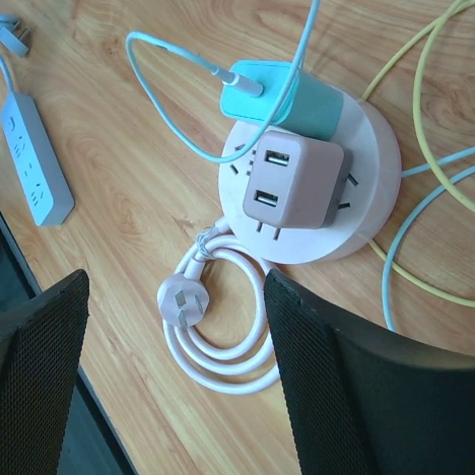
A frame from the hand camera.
Prompt: Which horizontal direction does the socket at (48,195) take toward the teal plug in this image, right or left?
Response: Right.

Prompt: Please state whether the socket is down or up from the teal plug in the image frame.
Response: Down.

Prompt: Is the socket too wide to fit in a gripper that opens to 2.2 cm? True or false?
Response: True.

Prompt: Compared with the teal plug, is the socket closer to the camera or farther from it?
Response: Farther.

